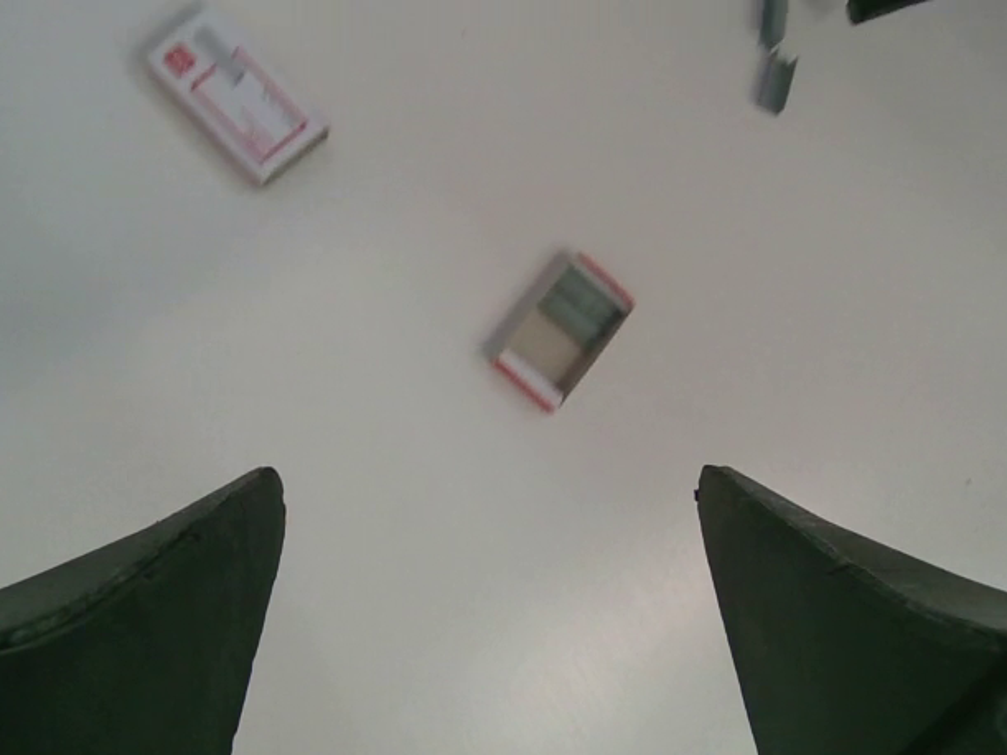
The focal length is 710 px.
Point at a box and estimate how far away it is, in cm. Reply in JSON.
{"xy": [210, 70], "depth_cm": 29.6}
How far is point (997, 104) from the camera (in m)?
0.428
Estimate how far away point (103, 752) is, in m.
0.081
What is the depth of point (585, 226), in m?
0.349
